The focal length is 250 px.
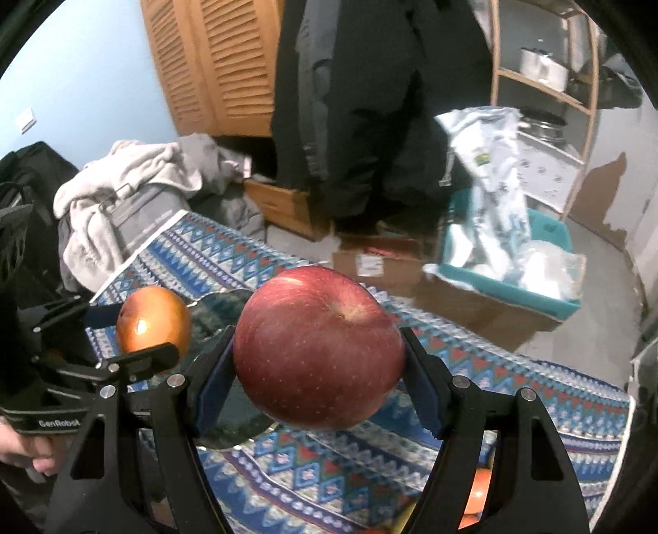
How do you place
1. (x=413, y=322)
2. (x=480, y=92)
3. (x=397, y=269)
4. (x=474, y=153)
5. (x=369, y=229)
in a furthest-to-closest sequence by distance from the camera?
(x=369, y=229) > (x=397, y=269) > (x=480, y=92) > (x=474, y=153) > (x=413, y=322)

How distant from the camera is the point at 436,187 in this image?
0.494 metres

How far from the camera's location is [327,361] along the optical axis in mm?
75

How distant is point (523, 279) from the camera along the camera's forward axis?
0.384 metres

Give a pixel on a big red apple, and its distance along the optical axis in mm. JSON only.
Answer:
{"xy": [317, 349], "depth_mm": 76}

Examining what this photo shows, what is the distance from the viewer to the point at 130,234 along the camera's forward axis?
51.6cm

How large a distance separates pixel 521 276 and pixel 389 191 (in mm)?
376

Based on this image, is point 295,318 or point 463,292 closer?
point 295,318

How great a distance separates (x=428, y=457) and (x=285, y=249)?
87.7 cm

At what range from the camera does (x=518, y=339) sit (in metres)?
0.459

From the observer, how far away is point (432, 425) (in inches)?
2.50

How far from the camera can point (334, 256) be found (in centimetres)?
74.6

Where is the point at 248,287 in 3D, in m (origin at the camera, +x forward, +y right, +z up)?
(0.433, -0.122, -0.038)

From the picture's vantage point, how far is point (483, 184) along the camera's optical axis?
37.7 cm

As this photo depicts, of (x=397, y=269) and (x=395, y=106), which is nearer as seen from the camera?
(x=395, y=106)

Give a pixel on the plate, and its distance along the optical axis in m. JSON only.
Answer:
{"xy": [222, 304], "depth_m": 0.416}

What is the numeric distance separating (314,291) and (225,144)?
1053mm

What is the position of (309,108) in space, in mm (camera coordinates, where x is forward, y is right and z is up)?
(481, -19, 345)

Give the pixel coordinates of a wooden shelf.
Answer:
[557,94]

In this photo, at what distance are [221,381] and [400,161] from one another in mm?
584
